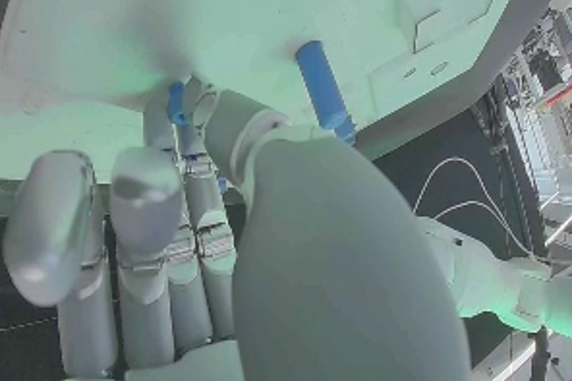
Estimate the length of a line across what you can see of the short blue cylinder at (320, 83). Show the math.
Real span: about 4.2 cm
Edges: (307, 45), (336, 127)
Apparent span = sqrt((336 - 307)^2 + (127 - 45)^2) = 87 px
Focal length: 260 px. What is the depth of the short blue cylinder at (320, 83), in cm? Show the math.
Distance = focal length * real span / apparent span = 260 * 4.2 / 87 = 12.6 cm
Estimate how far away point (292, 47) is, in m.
0.151
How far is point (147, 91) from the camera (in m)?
0.137
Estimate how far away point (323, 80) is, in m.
0.131
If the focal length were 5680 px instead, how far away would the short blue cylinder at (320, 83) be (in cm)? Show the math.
Distance = focal length * real span / apparent span = 5680 * 4.2 / 87 = 274.2 cm
